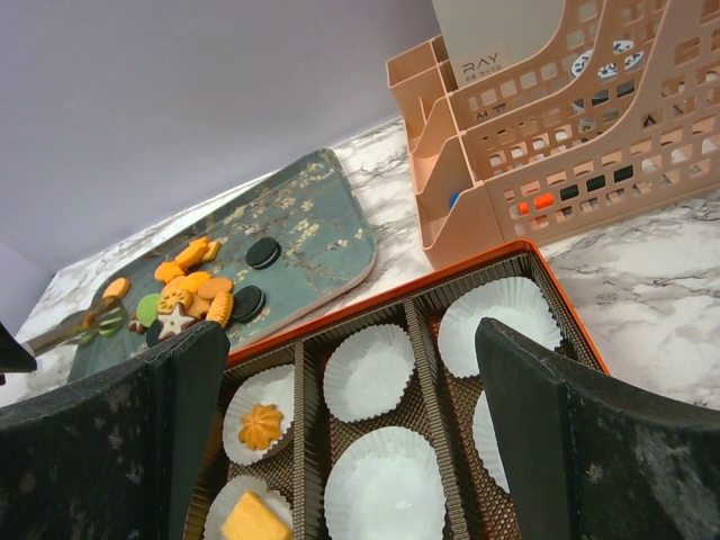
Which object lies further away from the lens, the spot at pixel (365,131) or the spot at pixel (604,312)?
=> the spot at pixel (365,131)
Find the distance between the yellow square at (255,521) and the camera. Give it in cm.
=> around 33.1 cm
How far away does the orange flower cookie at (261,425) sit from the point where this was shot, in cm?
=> around 38.5 cm
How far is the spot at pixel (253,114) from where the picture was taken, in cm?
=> around 67.0 cm
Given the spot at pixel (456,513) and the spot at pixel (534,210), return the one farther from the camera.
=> the spot at pixel (534,210)
